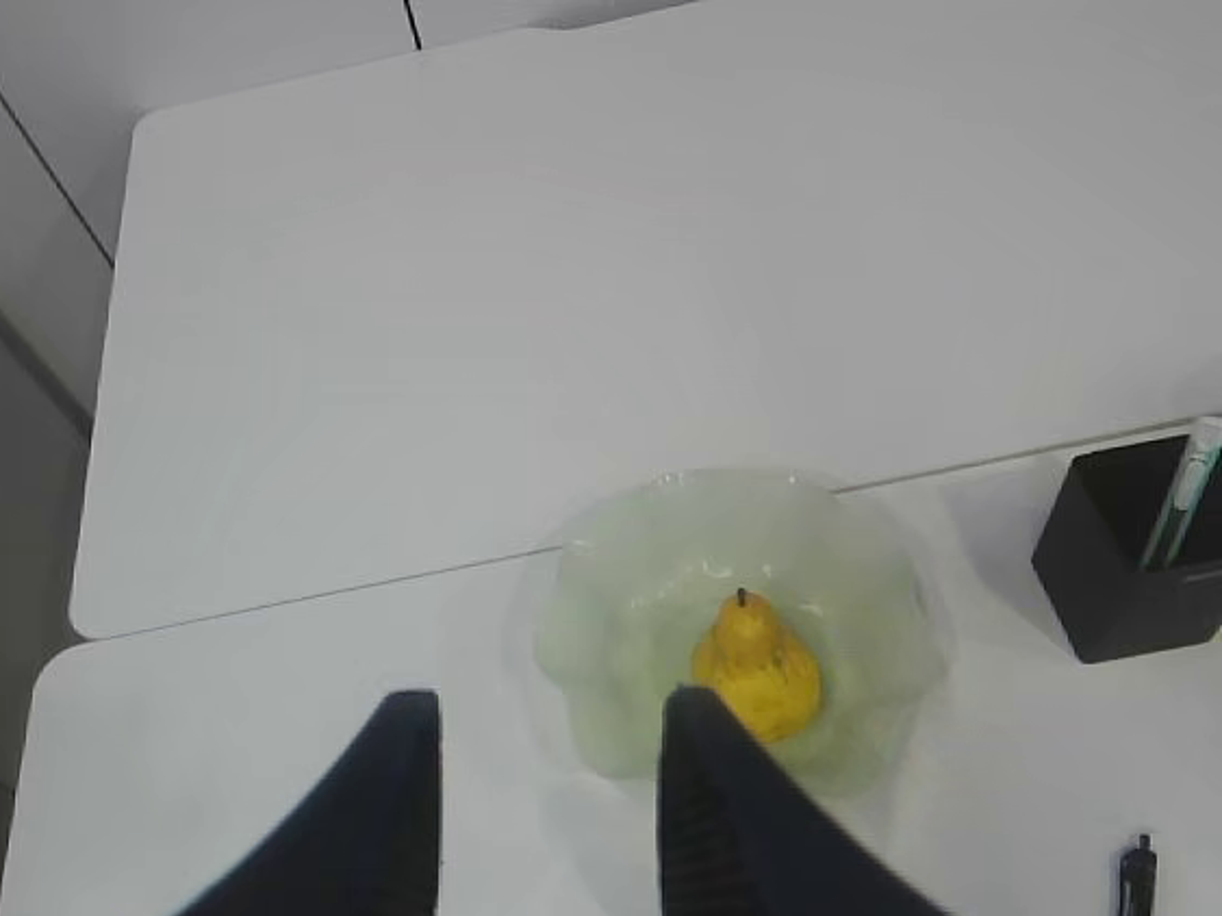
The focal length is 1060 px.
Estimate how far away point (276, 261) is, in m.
0.926
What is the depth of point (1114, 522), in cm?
54.4
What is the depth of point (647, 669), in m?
0.646
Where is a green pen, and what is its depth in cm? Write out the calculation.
Location: (1205, 435)
Opposite edges: (1157, 568), (1214, 418)
Apparent span = sqrt((1214 - 1157)**2 + (568 - 418)**2) = 160 px
True span ~ 8.1 cm
Distance from the camera = focal length * true span / apparent span = 1060 * 8.1 / 160 = 53.7 cm
